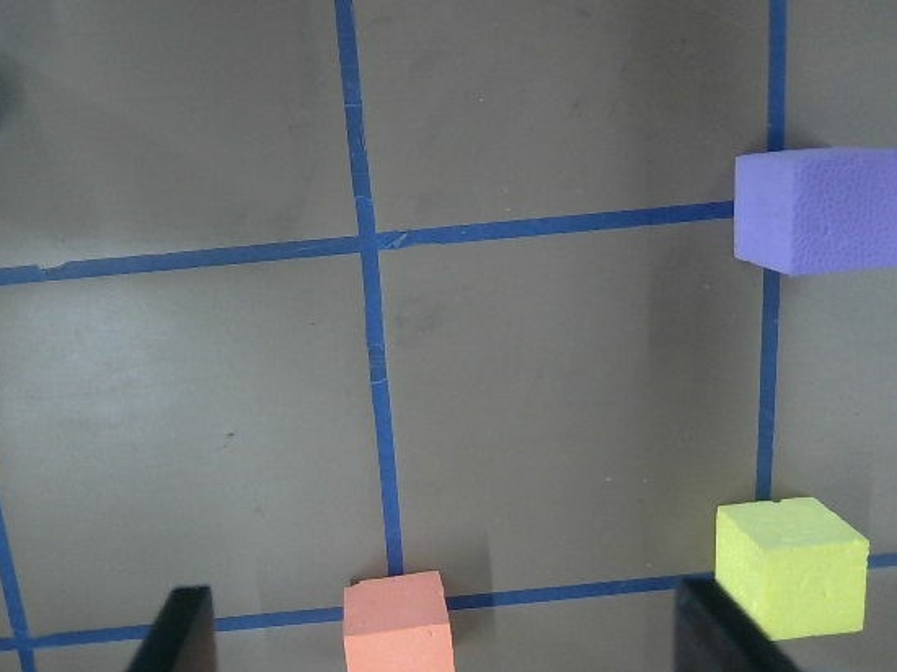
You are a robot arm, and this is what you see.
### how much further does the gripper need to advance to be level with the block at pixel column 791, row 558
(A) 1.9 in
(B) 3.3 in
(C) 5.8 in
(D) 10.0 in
(D) 10.0 in

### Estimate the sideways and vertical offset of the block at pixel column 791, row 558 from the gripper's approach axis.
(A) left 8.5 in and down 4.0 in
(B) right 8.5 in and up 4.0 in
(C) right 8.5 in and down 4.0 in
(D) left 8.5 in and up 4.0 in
(C) right 8.5 in and down 4.0 in

